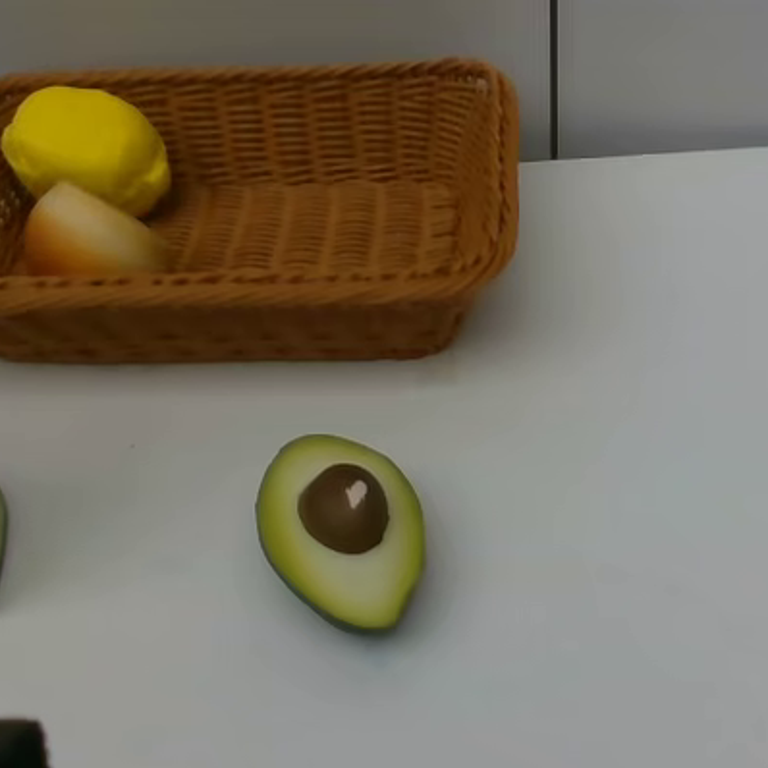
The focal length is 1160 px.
**Question:** Compared with the left side of the image, does the right side show less or more of the tan basket @ [228, 319]?
**Answer:** less

**Question:** If a claw at its widest opening fit the halved avocado with no room to spare, could it pick up the tan basket @ [228, 319]?
**Answer:** no

**Question:** Which side of the tan basket @ [228, 319] would you tap to send it toward the middle of the picture, right or left?
**Answer:** left

**Question:** Which would hide a smaller part of the camera image when carried close to the lens, the halved avocado or the tan basket @ [228, 319]?
**Answer:** the halved avocado

